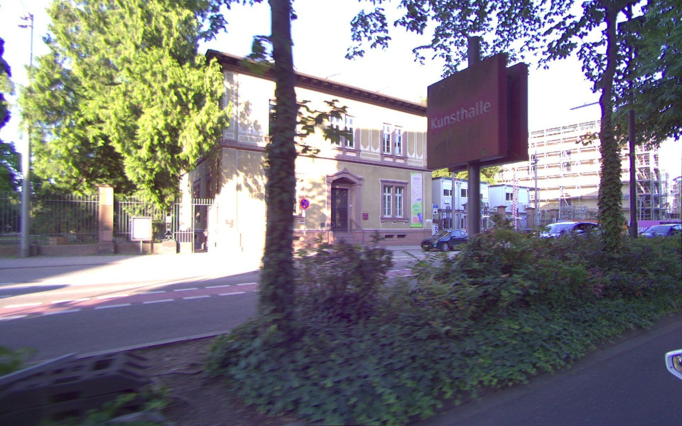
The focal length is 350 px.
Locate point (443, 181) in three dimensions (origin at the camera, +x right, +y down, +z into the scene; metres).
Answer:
(9.04, -2.98, 31.56)

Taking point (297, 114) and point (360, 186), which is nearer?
point (297, 114)

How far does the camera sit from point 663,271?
6.69 meters

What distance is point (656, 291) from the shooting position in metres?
5.90

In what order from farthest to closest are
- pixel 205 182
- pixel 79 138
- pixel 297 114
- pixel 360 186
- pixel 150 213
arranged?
pixel 360 186, pixel 205 182, pixel 150 213, pixel 79 138, pixel 297 114

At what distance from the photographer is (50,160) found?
48.8ft

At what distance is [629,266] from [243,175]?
57.8 ft

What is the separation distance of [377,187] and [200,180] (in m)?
12.3

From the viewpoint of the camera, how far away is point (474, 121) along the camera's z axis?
468 cm

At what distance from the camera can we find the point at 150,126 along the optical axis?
1404 centimetres

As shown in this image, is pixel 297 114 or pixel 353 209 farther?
pixel 353 209

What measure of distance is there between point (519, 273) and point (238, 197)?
17.3 metres

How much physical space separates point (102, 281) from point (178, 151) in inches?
287

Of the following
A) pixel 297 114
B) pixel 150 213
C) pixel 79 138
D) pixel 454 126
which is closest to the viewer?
pixel 297 114

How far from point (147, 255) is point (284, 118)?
15.4m

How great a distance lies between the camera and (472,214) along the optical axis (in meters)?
5.05

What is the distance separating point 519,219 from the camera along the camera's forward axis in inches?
1526

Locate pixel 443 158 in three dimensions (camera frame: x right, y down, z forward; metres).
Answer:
(1.46, -0.80, 5.13)

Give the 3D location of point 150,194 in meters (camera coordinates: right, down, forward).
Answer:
(-9.59, -0.99, 17.35)

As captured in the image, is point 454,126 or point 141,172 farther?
point 141,172

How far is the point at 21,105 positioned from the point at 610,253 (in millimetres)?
19763

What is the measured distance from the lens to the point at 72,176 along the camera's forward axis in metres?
16.2

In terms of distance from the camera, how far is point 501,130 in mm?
4473
